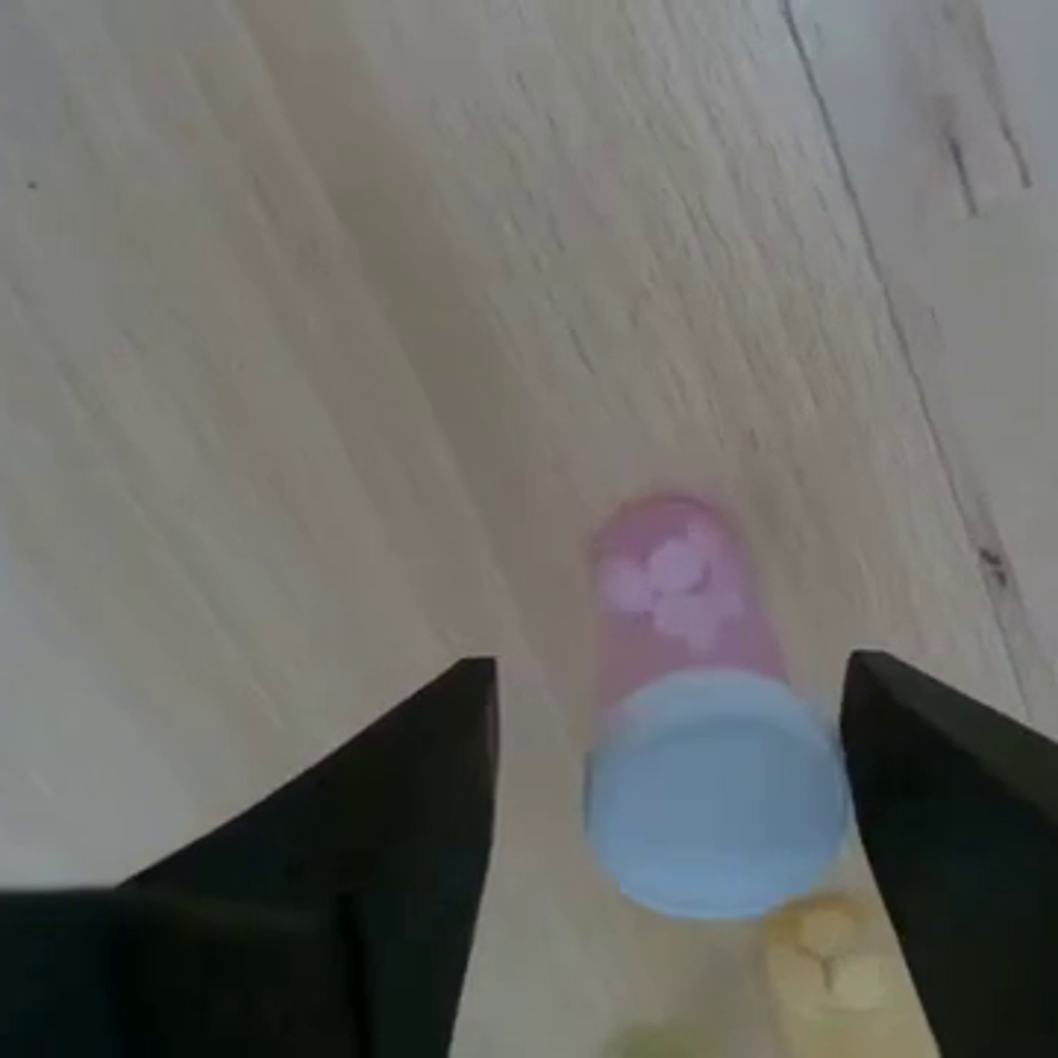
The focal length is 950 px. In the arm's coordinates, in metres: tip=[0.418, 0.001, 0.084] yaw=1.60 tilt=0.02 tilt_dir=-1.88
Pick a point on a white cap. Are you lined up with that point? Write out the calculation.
White cap: pixel (718, 800)
Going straight down, the gripper lands at: (672, 696)
Offset right in the picture ≈ 0.004 m
Offset up in the picture ≈ -0.004 m
Picture right, in the arm's axes = (cos(yaw), sin(yaw)) = (cos(1.60), sin(1.60)) = (-0.029, 1.000)
Picture up, in the arm's axes = (-sin(yaw), cos(yaw)) = (-1.000, -0.029)
Move = offset right · picture right + offset up · picture up = 0.004 · (-0.029, 1.000) + (-0.004) · (-1.000, -0.029) = (0.004, 0.004) m
New position = tip + move = (0.418, 0.001) + (0.004, 0.004) = (0.422, 0.005) m
Length of the move = √(0.004² + 0.004²) = 0.006 m
Lined up (within 0.02 m)? 0.006 < 0.02, so yes
